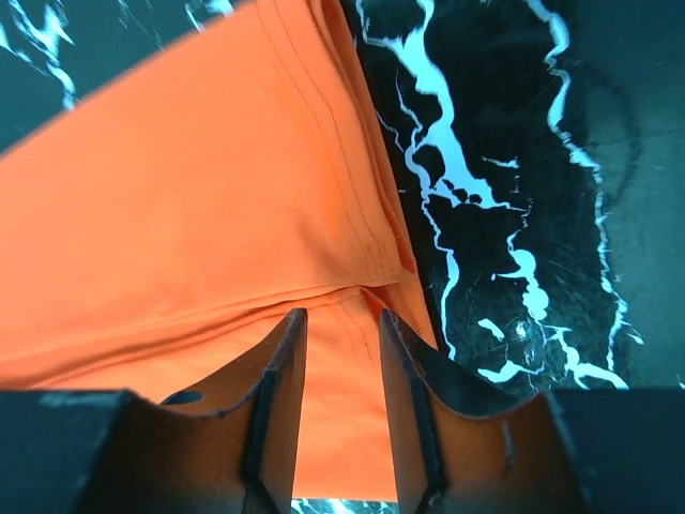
At what distance from the camera does pixel (64, 352) appear? Measure in mm. Digits only.
Answer:
248
Of pixel (507, 195) and pixel (416, 366), which lies nearer to the camera?
Answer:
pixel (416, 366)
Tell me by how much pixel (206, 259) is farther from the camera than pixel (424, 295). Measure in mm. Digits only.
Answer:
26
depth of pixel (498, 89)
Measure in mm. Digits only.
Answer:
130
pixel (230, 221) further than 400 mm from cam
Reply YES or NO.
Answer:
NO
How far is pixel (230, 221) from pixel (424, 295)? Measure in mm. Digits only.
Answer:
88
